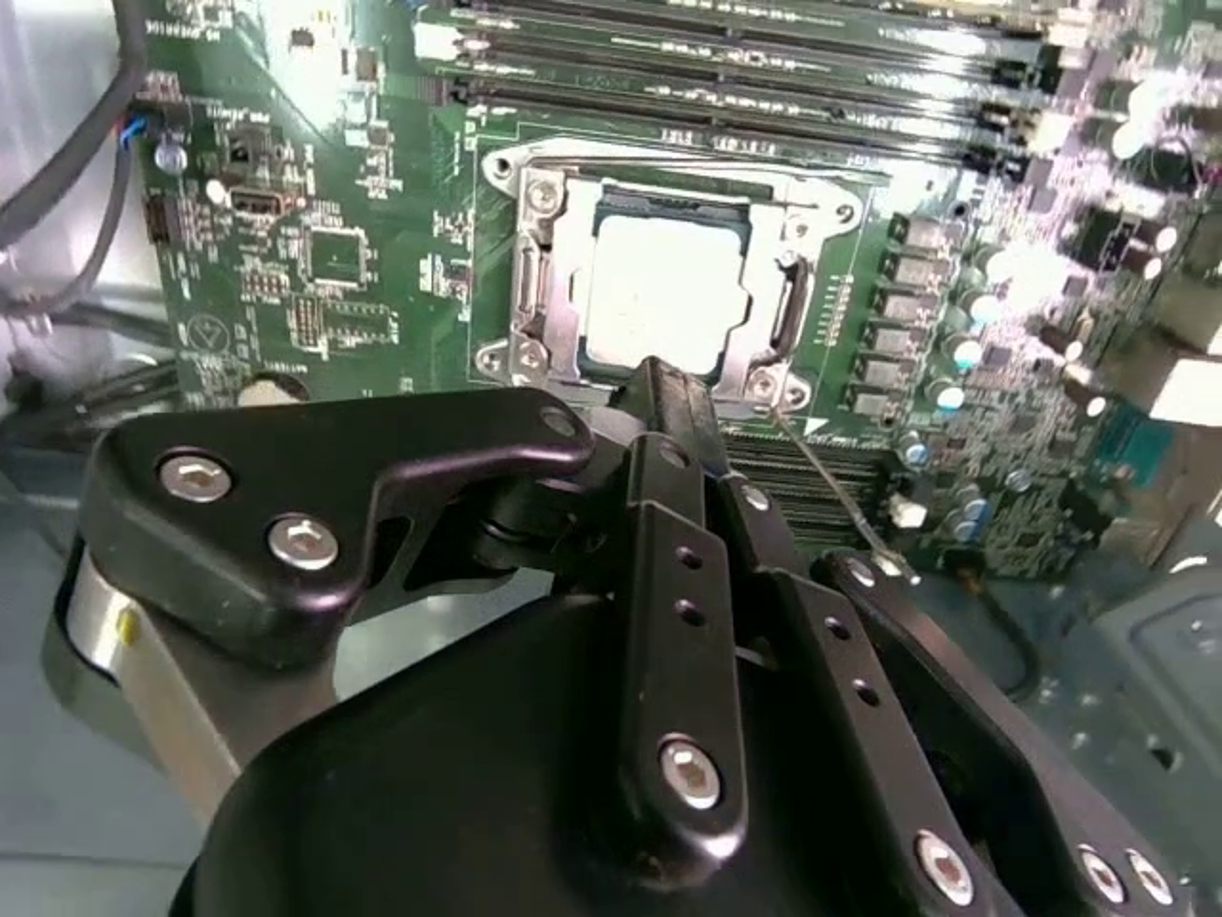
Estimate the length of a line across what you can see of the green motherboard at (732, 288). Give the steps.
Physical size ≈ 29.1 cm
Edges: (165, 288), (1158, 288)
Apparent size = 1158 − 165 = 993 px
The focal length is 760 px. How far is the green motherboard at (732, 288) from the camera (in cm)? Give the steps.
Depth = focal length × physical size ÷ apparent size = 760 × 29.1 ÷ 993 = 22.3 cm
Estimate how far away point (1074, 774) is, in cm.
9.6
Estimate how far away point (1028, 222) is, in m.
0.21
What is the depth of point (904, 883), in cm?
6.3
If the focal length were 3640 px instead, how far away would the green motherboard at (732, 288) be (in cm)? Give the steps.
Depth = focal length × physical size ÷ apparent size = 3640 × 29.1 ÷ 993 = 106.7 cm
